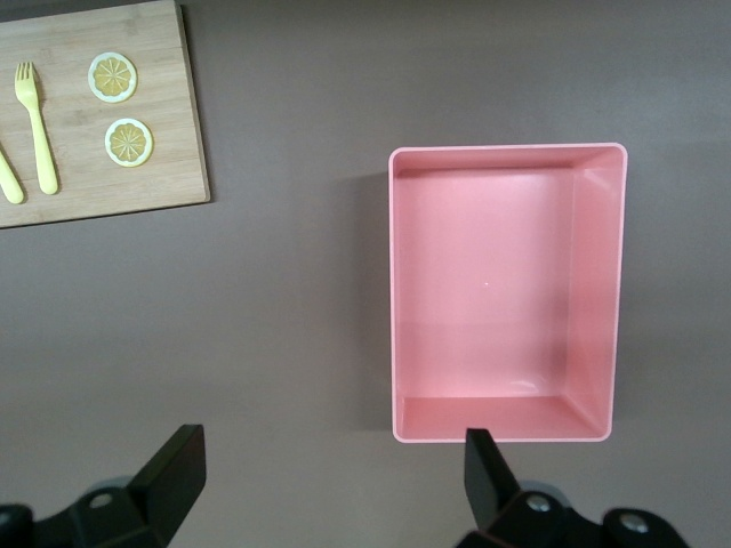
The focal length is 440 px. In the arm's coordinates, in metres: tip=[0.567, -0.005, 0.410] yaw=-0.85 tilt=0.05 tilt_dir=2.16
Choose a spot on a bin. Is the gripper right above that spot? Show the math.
Bin: at (393, 287)
Spot straight below the gripper: (374, 287)
Error right in the picture ≈ 0.024 m
Error up in the picture ≈ 0.014 m
Picture right, in the arm's axes = (cos(yaw), sin(yaw)) = (cos(-0.85), sin(-0.85)) = (0.660, -0.751)
Picture up, in the arm's axes = (-sin(yaw), cos(yaw)) = (0.751, 0.660)
Move = error right × picture right + error up × picture up = 0.024 × (0.660, -0.751) + 0.014 × (0.751, 0.660) = (0.026, -0.009) m
Target = tip + move = (0.567, -0.005) + (0.026, -0.009) = (0.593, -0.014) m
Distance to move = √(0.026² + (-0.009)²) = 0.028 m
Lined up (within 0.02 m)? 0.028 ≥ 0.02, so no
